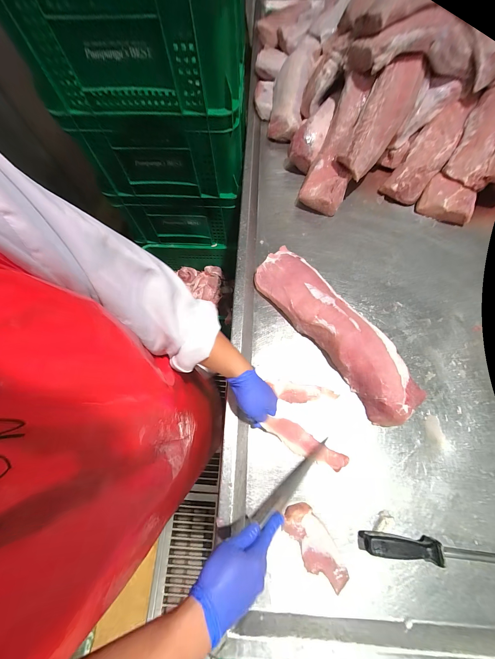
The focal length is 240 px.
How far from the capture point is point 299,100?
80.0 cm

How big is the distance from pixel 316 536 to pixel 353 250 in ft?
2.209

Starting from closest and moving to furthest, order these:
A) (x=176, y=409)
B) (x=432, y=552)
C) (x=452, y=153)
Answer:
(x=176, y=409) < (x=432, y=552) < (x=452, y=153)

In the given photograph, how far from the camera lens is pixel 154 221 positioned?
3.290 ft

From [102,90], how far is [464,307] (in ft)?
3.436

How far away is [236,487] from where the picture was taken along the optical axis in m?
0.456

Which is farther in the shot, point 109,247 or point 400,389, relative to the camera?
point 400,389

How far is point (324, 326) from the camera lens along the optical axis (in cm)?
53.2

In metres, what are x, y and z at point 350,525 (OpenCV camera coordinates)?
(0.192, 0.366, 0.455)

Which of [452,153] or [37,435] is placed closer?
[37,435]

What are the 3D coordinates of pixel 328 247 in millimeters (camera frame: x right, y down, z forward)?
(230, -235, 694)

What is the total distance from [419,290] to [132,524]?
2.437 feet

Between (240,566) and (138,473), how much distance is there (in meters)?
0.213

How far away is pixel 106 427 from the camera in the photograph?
0.717 feet

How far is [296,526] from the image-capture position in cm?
43.8

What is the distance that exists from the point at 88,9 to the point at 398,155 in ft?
2.773

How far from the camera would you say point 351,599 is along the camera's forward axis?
16.05 inches

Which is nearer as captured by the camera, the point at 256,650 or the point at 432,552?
the point at 256,650

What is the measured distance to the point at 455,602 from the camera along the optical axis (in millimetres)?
403

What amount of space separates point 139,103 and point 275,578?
3.520ft

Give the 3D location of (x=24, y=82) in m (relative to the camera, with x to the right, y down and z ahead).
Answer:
(-0.675, -0.749, 0.740)

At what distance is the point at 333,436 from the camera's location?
0.511 m

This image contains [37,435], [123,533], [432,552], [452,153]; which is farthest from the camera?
[452,153]
